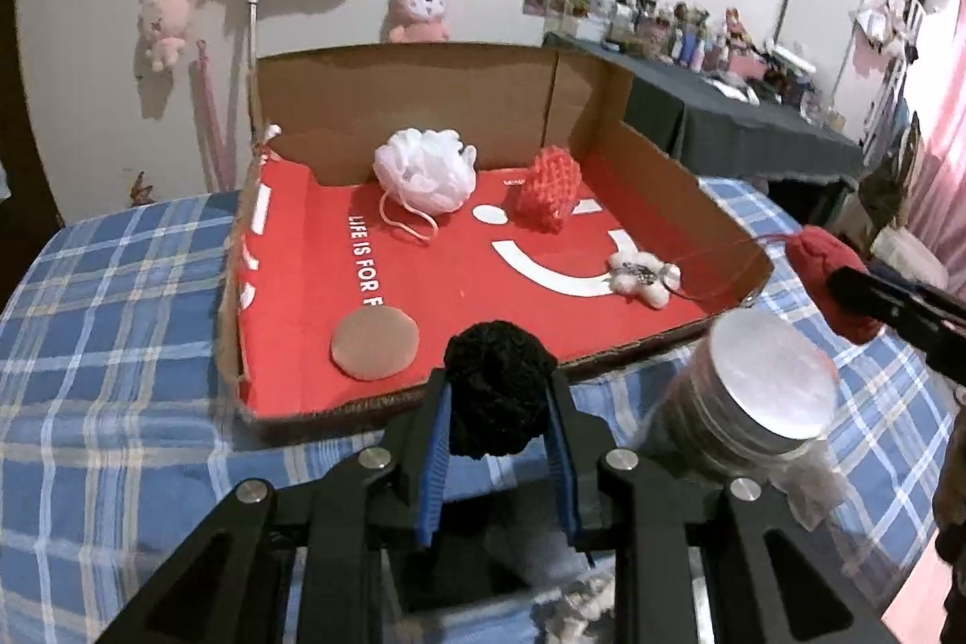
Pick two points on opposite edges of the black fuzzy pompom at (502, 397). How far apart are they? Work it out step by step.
Actual size ≈ 3.8 cm
Opposite edges: (497, 320), (507, 455)
Size in the image = √((507 - 497)² + (455 - 320)²) = 135 px
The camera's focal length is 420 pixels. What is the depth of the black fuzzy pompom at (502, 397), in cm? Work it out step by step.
Depth = focal length · actual size / size in the image = 420 · 3.8 / 135 = 11.8 cm
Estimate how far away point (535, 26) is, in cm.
117.1
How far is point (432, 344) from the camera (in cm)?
25.4
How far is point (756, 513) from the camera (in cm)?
5.6
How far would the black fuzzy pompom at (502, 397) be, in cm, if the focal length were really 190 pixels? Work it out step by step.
Depth = focal length · actual size / size in the image = 190 · 3.8 / 135 = 5.3 cm
